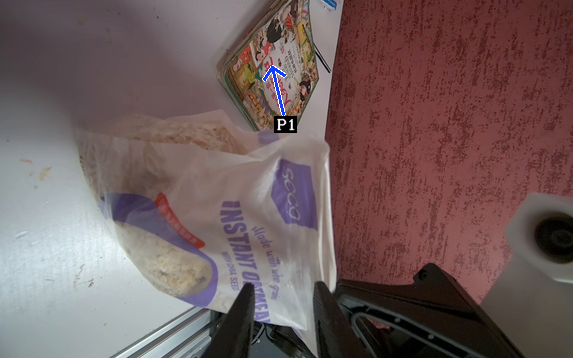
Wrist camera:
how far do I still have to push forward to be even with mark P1 30.2 centimeters forward.
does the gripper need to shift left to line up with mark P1 yes
